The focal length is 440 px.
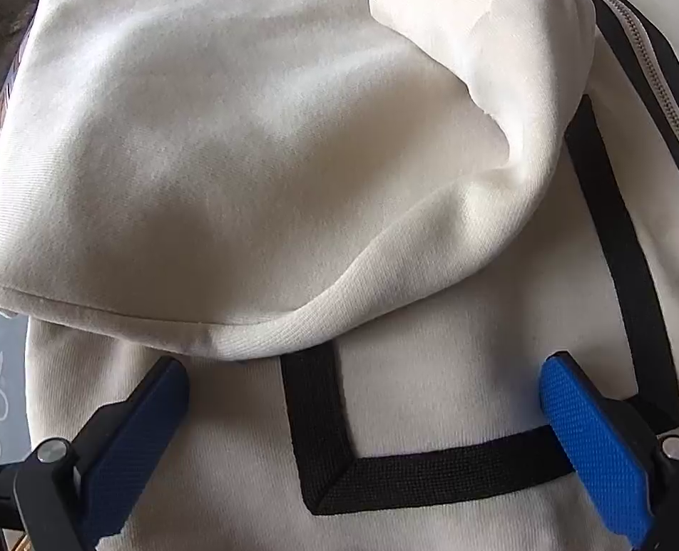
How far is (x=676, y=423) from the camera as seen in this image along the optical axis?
0.098 m

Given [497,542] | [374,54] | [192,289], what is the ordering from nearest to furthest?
[497,542], [192,289], [374,54]

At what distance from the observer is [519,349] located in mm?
110

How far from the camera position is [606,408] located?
7.9cm

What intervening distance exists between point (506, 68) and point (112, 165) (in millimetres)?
111

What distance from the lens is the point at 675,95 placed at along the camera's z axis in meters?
0.145

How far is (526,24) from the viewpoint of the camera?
3.59 inches

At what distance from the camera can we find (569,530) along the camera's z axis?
88 mm

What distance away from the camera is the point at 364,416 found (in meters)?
0.108

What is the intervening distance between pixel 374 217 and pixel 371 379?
44 millimetres

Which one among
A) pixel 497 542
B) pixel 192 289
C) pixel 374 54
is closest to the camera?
pixel 497 542

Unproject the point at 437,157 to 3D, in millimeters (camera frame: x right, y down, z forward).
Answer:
(31, -37, 132)

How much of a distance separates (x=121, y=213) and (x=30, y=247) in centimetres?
2.9

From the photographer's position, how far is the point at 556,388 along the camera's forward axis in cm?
9.8

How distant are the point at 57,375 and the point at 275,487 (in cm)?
7.3

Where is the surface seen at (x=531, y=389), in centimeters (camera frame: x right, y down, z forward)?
(5.1, 3.1, 10.7)

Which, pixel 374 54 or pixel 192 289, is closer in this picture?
pixel 192 289

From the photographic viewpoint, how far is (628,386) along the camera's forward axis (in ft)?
0.346

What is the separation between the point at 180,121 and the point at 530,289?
0.115 metres

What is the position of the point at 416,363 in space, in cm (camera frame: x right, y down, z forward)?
(1.9, 2.2, 10.9)

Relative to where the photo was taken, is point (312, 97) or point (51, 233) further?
point (312, 97)

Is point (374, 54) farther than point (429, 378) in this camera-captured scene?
Yes
